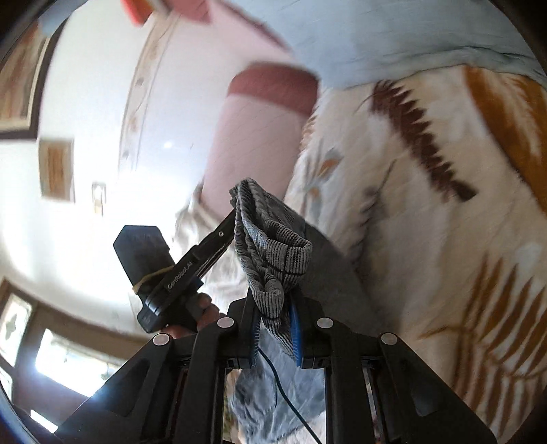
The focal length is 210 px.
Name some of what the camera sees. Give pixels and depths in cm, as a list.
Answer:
- waistband (273, 249): 10.7 cm
- floral blanket (427, 205): 15.0 cm

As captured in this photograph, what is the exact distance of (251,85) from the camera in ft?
1.403

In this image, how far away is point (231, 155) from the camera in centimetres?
50.3

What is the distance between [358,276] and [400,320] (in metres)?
0.079

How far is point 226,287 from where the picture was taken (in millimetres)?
563

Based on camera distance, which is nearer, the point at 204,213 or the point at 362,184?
the point at 362,184

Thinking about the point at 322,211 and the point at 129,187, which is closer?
the point at 322,211

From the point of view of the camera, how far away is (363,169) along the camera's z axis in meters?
0.244

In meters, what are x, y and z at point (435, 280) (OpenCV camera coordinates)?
(0.133, 0.043, 0.128)

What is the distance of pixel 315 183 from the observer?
1.172 feet

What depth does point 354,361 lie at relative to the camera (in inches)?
2.05

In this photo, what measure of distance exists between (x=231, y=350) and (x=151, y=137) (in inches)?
32.18

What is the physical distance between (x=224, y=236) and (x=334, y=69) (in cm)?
31.2

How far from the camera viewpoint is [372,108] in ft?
0.763

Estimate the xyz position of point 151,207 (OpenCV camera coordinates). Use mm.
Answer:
(-519, -88, 798)

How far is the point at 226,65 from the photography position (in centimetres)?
54.8

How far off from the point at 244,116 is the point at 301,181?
0.217m

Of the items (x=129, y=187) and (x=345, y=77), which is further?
(x=129, y=187)
